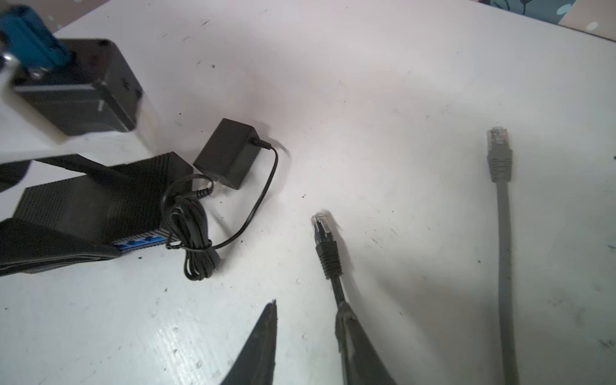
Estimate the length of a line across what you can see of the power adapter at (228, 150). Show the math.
Real size ~ 4.1 cm
Opposite edges: (210, 138), (251, 166)
Apparent size = sqrt((251 - 210)**2 + (166 - 138)**2) = 50 px
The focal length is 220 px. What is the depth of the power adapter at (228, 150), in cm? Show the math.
Distance = focal length * real size / apparent size = 220 * 4.1 / 50 = 18.0 cm
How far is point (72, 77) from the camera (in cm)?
9.9
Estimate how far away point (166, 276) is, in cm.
16.9
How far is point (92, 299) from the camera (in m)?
0.17
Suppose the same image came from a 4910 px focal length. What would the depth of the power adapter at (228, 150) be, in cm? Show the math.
Distance = focal length * real size / apparent size = 4910 * 4.1 / 50 = 402.6 cm
